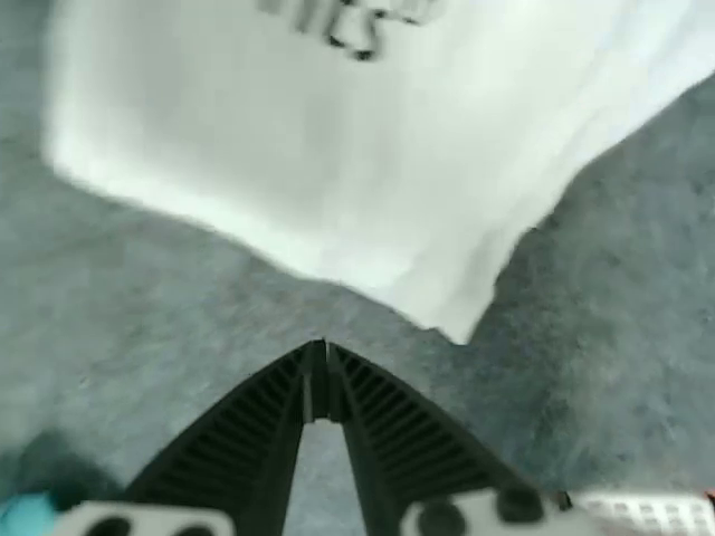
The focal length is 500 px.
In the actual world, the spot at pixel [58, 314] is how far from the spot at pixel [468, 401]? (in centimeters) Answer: 15.7
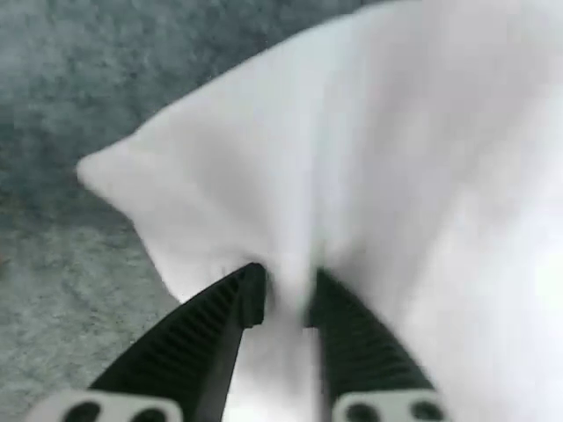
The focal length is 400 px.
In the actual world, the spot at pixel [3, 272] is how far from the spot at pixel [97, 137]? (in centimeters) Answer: 5.5
